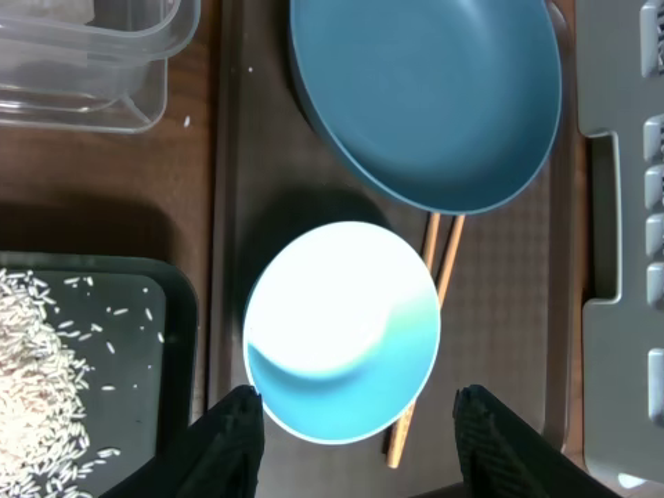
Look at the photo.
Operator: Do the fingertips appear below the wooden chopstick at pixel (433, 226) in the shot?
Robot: yes
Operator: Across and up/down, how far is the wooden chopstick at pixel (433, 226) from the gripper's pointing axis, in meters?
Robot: right by 0.055 meters / down by 0.054 meters
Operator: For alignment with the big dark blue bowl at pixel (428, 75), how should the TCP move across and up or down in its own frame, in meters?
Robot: right by 0.051 meters / up by 0.043 meters
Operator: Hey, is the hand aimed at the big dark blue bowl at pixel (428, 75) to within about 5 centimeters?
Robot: no
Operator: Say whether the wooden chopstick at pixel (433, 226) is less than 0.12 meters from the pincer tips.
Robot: no
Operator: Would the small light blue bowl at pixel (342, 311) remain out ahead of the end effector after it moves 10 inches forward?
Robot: no
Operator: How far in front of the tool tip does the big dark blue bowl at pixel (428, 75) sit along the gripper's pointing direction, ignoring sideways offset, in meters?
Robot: 0.272 meters
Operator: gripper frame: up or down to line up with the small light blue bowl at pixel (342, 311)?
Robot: down
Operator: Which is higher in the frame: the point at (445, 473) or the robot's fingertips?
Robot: the robot's fingertips
